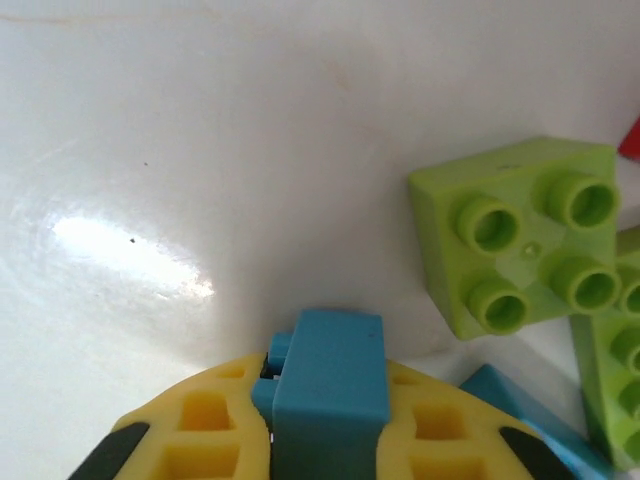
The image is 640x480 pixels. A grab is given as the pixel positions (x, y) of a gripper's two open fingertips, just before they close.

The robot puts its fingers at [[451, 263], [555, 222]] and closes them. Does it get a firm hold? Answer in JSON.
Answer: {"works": false, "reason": "too_narrow"}

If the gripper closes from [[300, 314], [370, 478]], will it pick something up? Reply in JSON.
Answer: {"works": false, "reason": "misses"}

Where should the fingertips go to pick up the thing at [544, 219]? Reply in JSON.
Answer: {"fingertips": [[374, 266], [636, 196]]}

